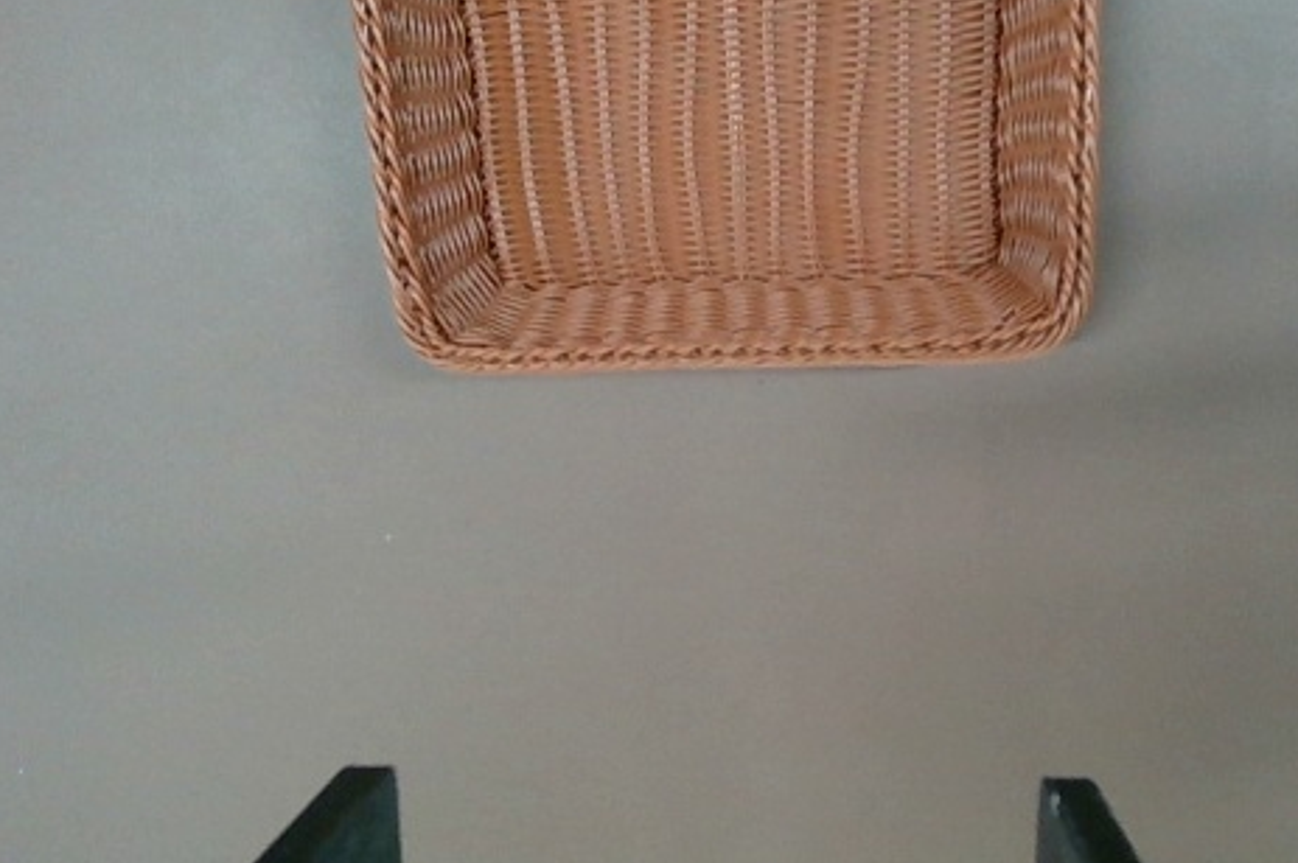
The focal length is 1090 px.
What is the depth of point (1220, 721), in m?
0.648
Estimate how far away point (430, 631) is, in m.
0.647
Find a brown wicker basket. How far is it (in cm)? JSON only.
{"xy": [727, 93], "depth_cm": 56.5}
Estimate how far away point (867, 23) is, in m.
0.554
